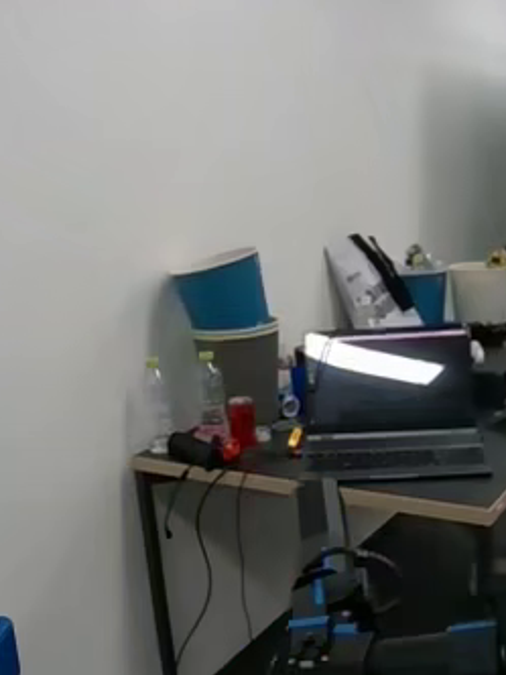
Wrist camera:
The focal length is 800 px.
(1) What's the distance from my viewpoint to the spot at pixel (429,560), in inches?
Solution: 98.8 inches
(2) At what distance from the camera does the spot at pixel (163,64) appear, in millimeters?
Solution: 1739 millimeters
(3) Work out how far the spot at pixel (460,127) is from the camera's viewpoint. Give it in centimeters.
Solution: 312.8 centimeters
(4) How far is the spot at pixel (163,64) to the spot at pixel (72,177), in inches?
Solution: 14.6 inches
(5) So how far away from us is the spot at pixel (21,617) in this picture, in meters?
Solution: 1.460 meters
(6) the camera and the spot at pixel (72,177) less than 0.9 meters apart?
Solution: no
